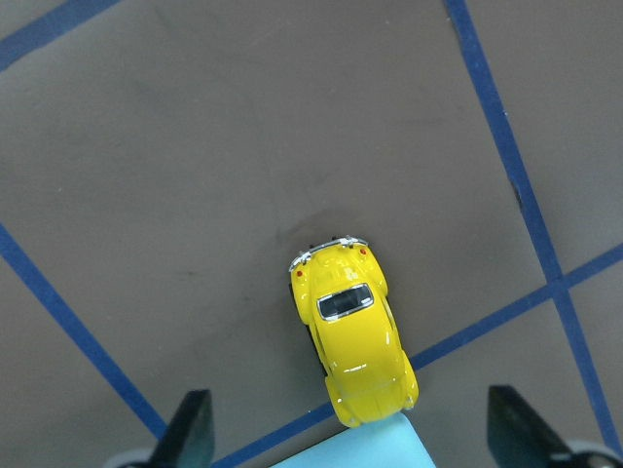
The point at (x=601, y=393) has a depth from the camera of 289 millimeters.
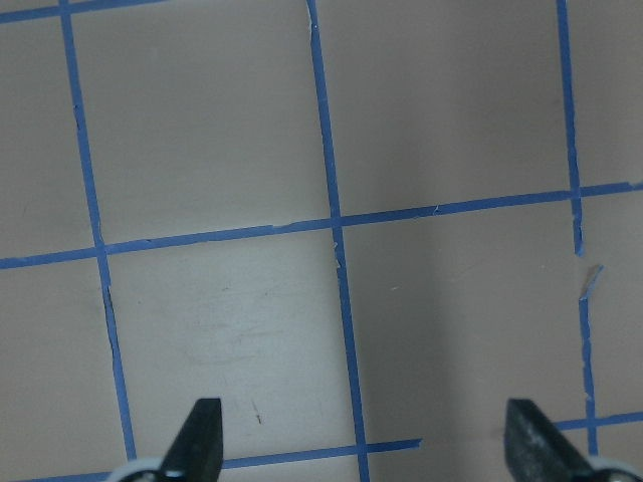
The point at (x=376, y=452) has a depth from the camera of 489 millimeters.
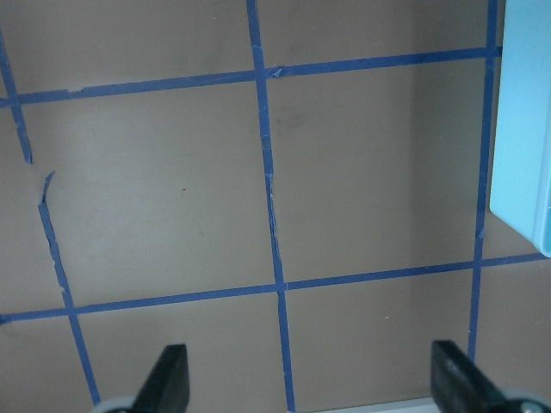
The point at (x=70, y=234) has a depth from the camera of 442 millimeters.
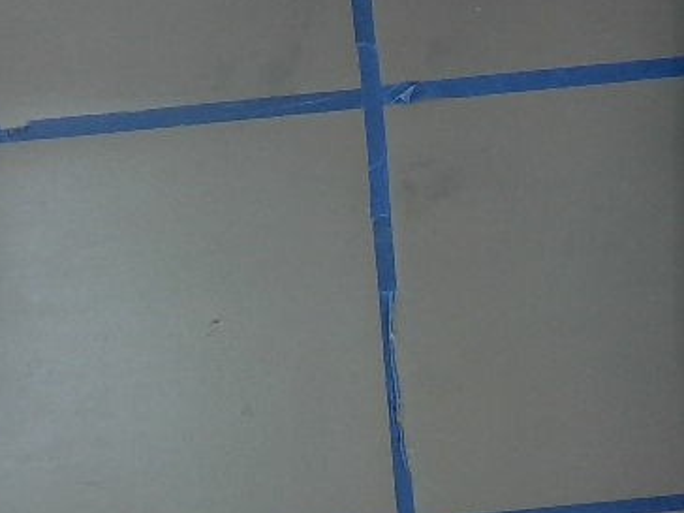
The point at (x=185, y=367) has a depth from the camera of 475 millimeters.
